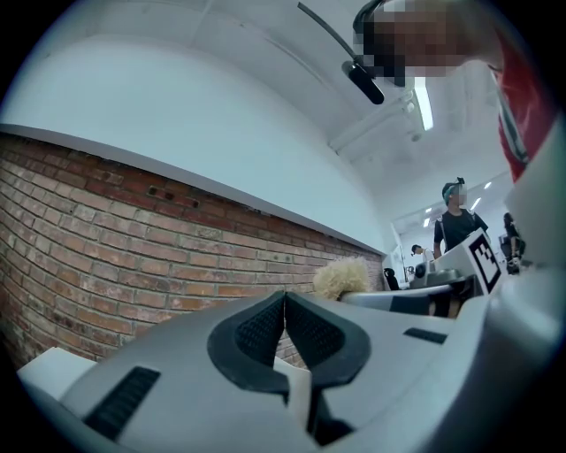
- What's the z-distance of the surface at (x=199, y=241) from the camera?
- 0.512 meters.
- For this image, is the surface at (x=200, y=135) less than 0.2 meters away from the camera?
- No.
- The surface at (x=286, y=287) and the surface at (x=170, y=177): which of them is farther from the lens?
- The surface at (x=286, y=287).
- Checking: how far is the surface at (x=184, y=142) from my camera right now?
- 0.441 meters.
- What's the distance to the surface at (x=180, y=234) from the camera position?
- 0.470 meters.
